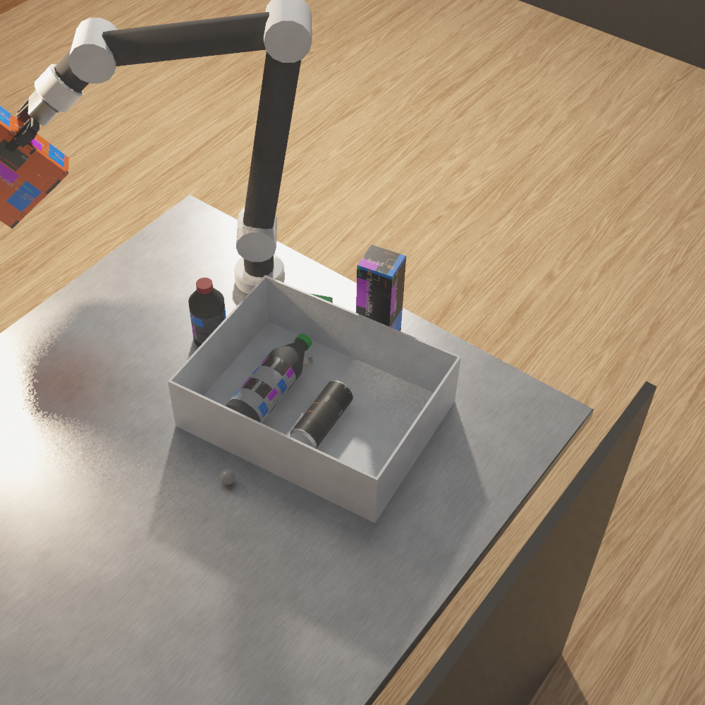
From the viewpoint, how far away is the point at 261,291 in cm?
192.7

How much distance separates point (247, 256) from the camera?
198.7 cm

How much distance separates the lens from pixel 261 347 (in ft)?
6.44

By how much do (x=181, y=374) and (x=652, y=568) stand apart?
1.46 meters

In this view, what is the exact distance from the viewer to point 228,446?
1.79 meters

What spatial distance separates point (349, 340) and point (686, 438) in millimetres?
1409

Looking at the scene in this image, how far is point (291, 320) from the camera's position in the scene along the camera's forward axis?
1968 millimetres

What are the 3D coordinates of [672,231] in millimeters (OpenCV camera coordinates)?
(1083, -409, 3528)

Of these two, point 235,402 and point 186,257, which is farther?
point 186,257

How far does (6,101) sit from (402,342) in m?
2.72

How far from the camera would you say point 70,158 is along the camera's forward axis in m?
3.74

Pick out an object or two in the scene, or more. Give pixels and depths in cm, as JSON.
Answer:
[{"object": "bottle", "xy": [206, 310], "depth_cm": 188.4}, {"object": "can", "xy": [322, 414], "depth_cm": 178.9}]

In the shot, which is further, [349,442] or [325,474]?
[349,442]

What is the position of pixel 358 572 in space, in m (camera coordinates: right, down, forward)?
(0.009, 0.346, 1.645)

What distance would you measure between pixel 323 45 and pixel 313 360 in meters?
2.66

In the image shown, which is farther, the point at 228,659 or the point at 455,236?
the point at 455,236

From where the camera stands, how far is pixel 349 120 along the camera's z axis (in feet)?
12.88

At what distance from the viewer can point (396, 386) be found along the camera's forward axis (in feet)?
6.24
